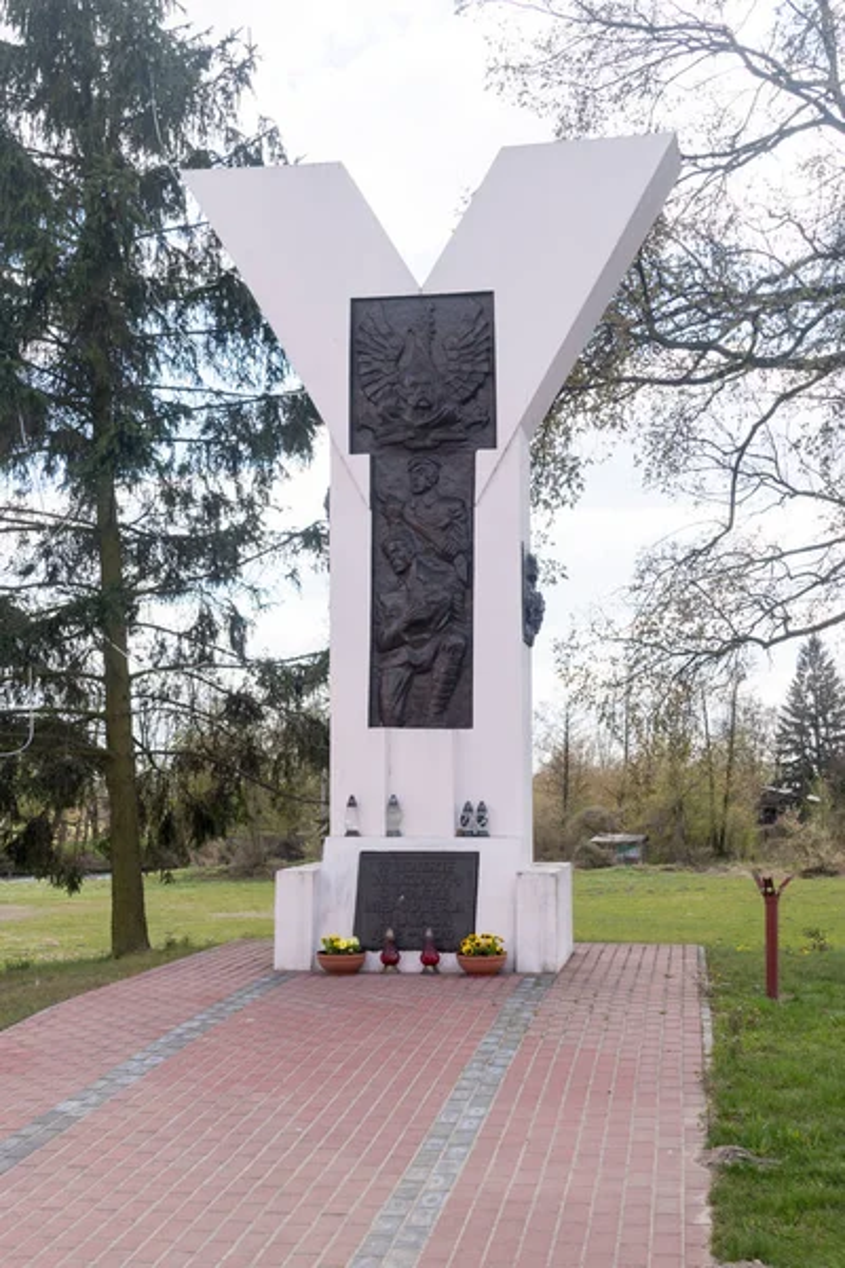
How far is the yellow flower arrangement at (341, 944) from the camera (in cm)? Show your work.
Opposite edges: (321, 948), (362, 948)
Real span ≈ 31.6 cm
Apparent span = 362 - 321 = 41 px
Focal length ≈ 1500 px
Depth = focal length × real span / apparent span = 1500 × 31.6 / 41 = 1156.1 cm
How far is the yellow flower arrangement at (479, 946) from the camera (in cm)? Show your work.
Opposite edges: (460, 944), (504, 945)
Real span ≈ 33.2 cm
Apparent span = √((504 - 460)² + (945 - 944)²) = 44 px
Depth = focal length × real span / apparent span = 1500 × 33.2 / 44 = 1131.8 cm
